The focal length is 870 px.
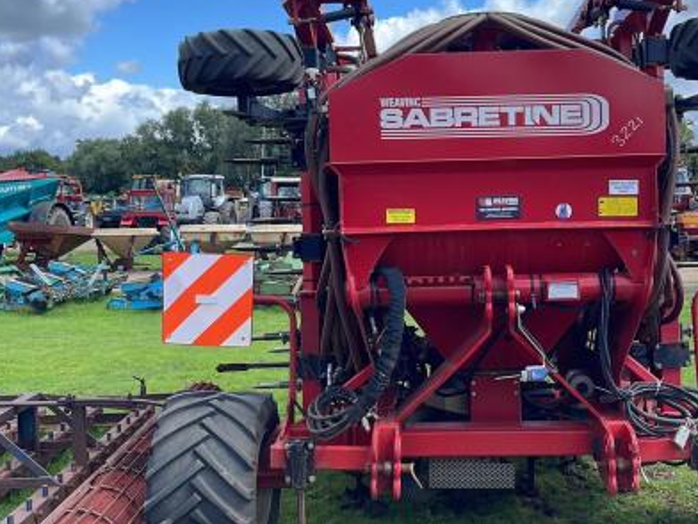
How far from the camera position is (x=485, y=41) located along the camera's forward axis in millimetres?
3940

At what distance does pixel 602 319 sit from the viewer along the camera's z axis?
3648 mm

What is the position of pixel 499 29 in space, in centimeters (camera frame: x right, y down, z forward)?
(67, -104, 383)

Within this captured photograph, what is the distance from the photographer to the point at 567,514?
14.9 ft

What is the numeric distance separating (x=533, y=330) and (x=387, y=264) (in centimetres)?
85

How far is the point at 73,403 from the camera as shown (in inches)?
199

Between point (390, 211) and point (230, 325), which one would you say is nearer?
point (390, 211)

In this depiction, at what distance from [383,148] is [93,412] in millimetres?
3688

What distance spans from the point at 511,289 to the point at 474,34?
1205mm

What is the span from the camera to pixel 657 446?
3684 mm

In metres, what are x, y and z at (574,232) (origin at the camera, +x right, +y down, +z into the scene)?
(0.95, -0.12, 3.62)

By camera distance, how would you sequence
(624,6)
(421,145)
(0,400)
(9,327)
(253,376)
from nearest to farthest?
(421,145) → (624,6) → (0,400) → (253,376) → (9,327)

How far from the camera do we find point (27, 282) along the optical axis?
14.1 m

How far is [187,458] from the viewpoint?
3.85 meters

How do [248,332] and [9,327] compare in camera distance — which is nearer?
[248,332]

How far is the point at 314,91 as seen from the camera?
5.10 metres

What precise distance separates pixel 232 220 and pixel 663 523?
20789 millimetres

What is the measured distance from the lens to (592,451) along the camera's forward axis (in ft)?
12.3

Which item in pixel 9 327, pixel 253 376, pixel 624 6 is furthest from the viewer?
pixel 9 327

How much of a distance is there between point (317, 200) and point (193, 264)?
2.35ft

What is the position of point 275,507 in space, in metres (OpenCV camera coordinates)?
(-0.35, 1.16, 4.19)

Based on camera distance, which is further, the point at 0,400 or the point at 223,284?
the point at 0,400

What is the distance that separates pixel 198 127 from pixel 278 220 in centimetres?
4284
